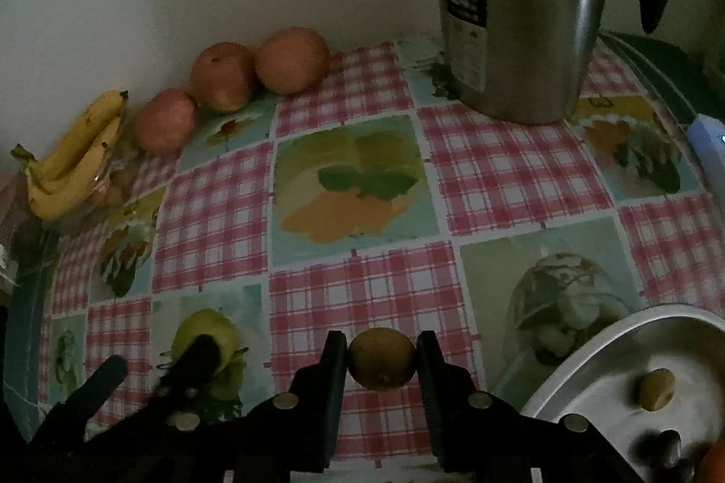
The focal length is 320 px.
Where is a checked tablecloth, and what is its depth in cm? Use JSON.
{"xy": [379, 286], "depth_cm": 19.3}
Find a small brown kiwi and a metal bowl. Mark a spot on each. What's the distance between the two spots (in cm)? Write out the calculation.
Small brown kiwi: pixel (380, 358), depth ≈ 11.0 cm
Metal bowl: pixel (615, 354), depth ≈ 13.2 cm
Difference in the image plane ≈ 12.7 cm
Depth difference = 13.2 - 11.0 = 2.2 cm
Straight-line distance = √(difference in the image plane² + depth difference²) = √(12.7² + 2.2²) = 12.9 cm
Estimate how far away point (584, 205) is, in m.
0.185
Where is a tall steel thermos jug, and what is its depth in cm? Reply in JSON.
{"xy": [515, 7], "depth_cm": 13.9}
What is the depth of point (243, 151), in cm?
26.2
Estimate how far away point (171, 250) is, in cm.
23.7
